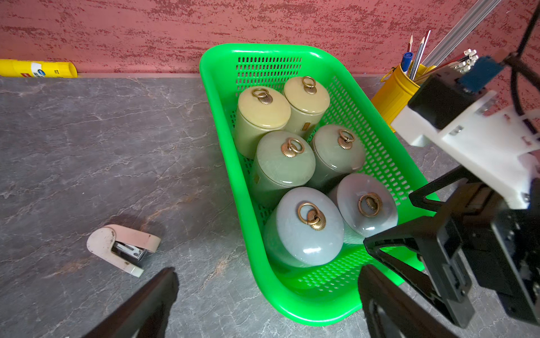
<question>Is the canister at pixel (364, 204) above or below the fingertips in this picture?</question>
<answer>Above</answer>
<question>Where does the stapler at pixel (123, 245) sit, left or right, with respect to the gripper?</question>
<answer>left</answer>
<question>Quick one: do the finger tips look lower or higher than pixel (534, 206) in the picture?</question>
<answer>Lower</answer>
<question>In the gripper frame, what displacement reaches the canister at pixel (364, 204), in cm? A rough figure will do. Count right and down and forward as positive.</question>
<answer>[12, 5, 12]</answer>
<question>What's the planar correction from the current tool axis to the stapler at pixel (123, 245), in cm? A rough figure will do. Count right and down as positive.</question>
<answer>[-17, 9]</answer>
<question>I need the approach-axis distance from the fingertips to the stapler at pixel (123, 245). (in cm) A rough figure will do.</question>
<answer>10</answer>
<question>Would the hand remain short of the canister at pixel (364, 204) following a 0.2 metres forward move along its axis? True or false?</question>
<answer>False</answer>
